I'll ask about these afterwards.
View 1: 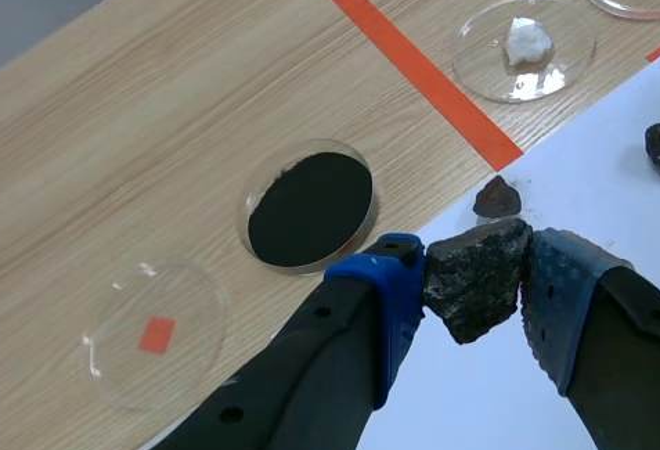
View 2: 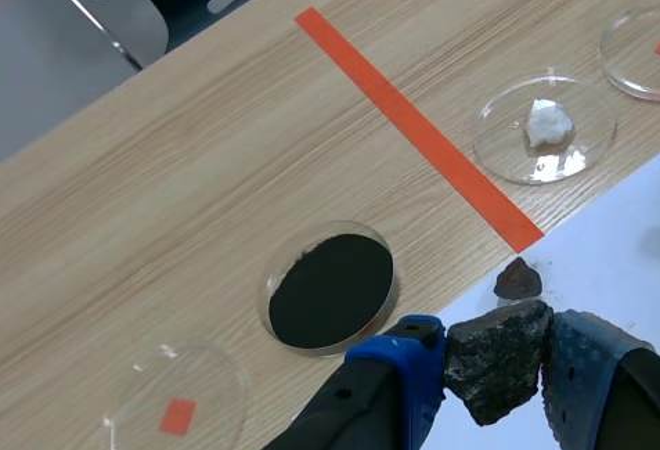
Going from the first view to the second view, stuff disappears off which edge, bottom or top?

Bottom

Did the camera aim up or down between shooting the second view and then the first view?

Down

